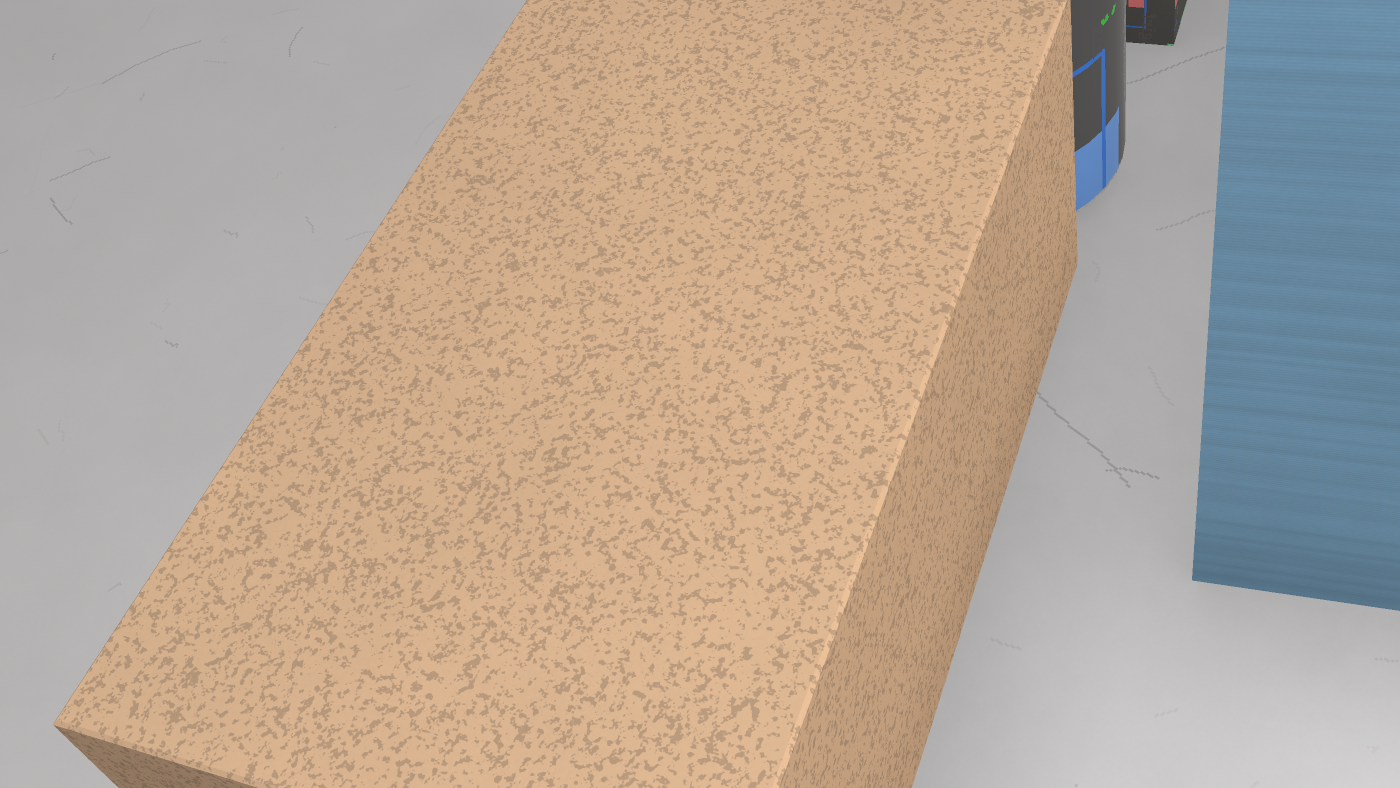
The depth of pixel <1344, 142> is 25.6 centimetres.
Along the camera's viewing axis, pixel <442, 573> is 29.1 centimetres out.
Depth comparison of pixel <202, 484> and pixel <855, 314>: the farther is pixel <202, 484>.
